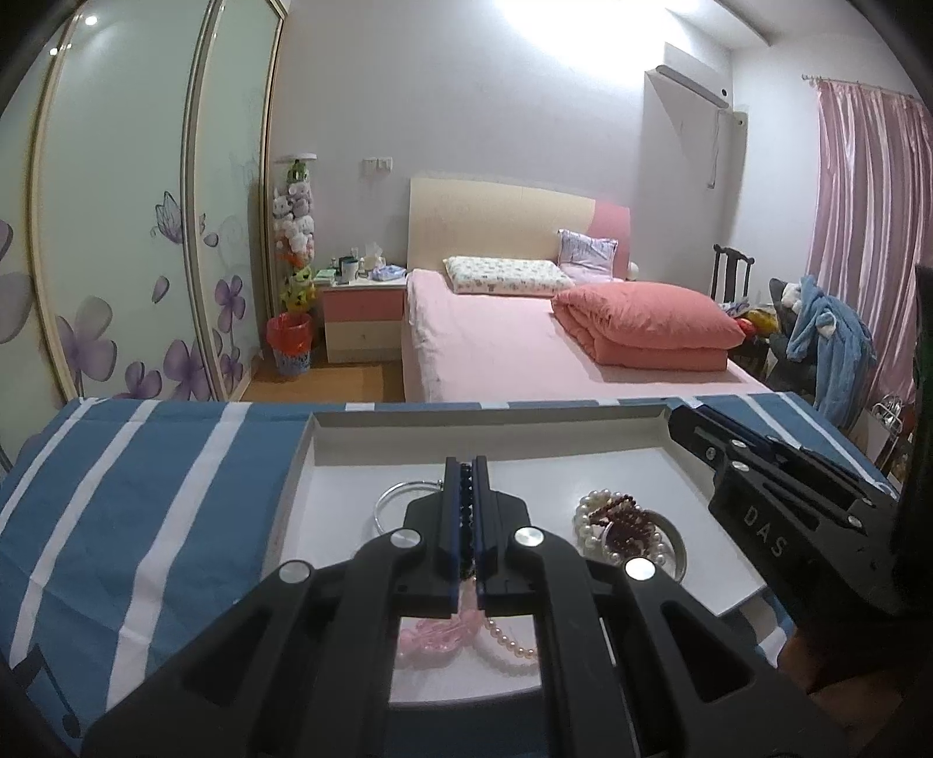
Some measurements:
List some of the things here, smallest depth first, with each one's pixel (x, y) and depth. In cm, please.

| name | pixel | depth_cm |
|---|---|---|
| pearl bracelet | [610, 527] | 20.4 |
| white tray | [548, 459] | 28.2 |
| pink folded quilt | [644, 325] | 108.4 |
| pink bed | [464, 347] | 120.3 |
| red trash bin | [289, 334] | 167.3 |
| white patterned pillow | [466, 274] | 170.3 |
| pink nightstand | [362, 318] | 181.8 |

